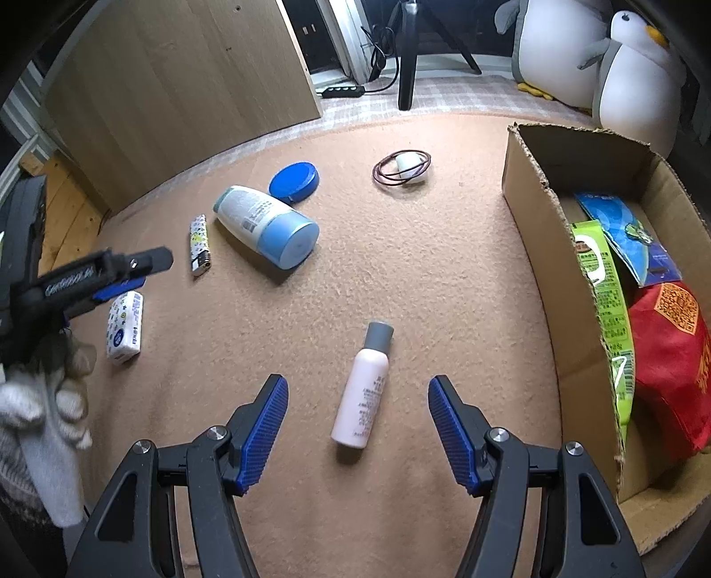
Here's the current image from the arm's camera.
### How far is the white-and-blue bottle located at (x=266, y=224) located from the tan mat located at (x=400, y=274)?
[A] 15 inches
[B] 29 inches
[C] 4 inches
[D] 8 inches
C

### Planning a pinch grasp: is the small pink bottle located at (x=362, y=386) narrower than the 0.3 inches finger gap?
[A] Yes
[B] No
B

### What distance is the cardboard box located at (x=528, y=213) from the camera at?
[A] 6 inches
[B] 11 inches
A

